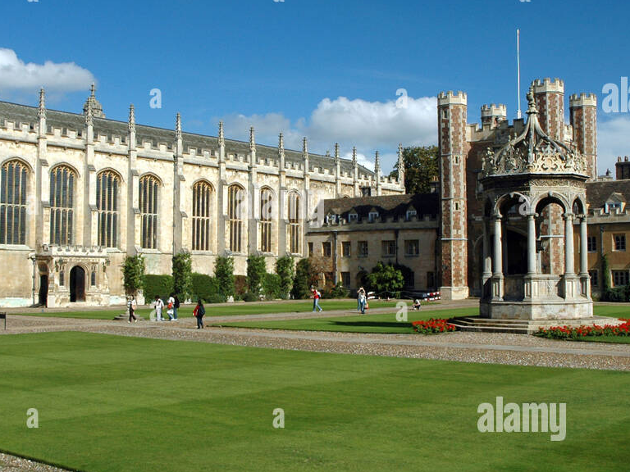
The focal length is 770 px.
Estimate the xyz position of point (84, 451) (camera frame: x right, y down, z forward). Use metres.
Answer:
(-2.95, 2.75, 9.69)

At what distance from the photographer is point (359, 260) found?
68.4 metres

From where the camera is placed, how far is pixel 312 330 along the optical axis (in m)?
28.3

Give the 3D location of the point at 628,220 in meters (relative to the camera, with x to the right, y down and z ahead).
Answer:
(22.48, -1.14, 56.42)

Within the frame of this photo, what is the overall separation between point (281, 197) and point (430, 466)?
62.9 m

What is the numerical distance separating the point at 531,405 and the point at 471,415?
3.50ft

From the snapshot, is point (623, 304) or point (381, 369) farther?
point (623, 304)

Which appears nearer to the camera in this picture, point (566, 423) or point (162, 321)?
point (566, 423)

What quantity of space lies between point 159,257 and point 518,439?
52.3 meters

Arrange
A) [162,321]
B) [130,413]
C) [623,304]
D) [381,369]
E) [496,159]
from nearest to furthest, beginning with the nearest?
[130,413]
[381,369]
[496,159]
[162,321]
[623,304]

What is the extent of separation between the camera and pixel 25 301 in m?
51.8

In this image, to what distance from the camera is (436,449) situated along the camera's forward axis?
9.70m

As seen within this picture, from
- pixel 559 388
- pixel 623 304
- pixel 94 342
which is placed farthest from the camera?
pixel 623 304

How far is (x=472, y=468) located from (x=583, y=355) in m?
12.2

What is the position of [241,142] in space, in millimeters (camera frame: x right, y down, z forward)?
(-7003, -8848, 73104)

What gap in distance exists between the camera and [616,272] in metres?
57.2

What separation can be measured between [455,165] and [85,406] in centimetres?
5111

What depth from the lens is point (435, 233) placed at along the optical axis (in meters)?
63.4

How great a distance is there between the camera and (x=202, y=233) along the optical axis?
213 ft

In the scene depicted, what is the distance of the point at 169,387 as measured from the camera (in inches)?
585

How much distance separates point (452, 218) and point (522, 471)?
52442 mm

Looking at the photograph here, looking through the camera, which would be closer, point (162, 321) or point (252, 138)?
point (162, 321)

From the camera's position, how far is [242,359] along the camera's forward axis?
19621mm
